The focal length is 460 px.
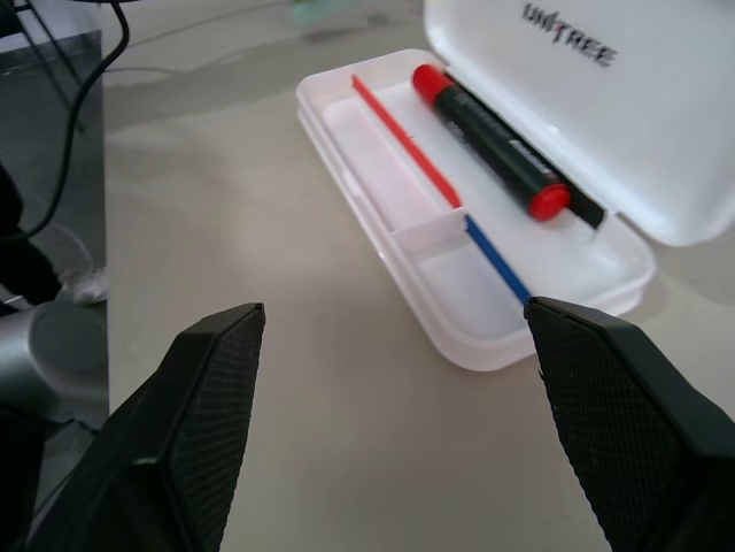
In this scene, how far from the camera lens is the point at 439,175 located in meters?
0.209

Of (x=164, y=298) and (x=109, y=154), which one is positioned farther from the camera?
(x=109, y=154)

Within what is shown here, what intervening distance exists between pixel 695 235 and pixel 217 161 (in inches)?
8.95

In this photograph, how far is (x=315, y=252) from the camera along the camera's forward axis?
0.205m

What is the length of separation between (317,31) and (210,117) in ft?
0.414

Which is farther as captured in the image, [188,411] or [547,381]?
[547,381]

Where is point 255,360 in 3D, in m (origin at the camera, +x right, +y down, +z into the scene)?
(-0.022, 0.018, 0.094)

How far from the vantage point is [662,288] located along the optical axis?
0.574ft

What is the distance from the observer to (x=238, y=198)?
0.234m

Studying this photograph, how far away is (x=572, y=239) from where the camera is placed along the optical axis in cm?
19.2

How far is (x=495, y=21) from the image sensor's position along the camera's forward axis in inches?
8.47

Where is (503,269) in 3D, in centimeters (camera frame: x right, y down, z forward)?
(5.7, -0.2, 18.1)

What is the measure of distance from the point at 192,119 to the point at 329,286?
171 mm

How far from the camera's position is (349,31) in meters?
0.344

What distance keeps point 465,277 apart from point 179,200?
154mm

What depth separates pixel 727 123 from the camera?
0.132 metres

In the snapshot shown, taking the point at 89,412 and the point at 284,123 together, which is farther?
the point at 89,412

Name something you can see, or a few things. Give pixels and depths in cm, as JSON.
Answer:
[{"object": "red marker", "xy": [494, 140], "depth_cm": 21.2}]
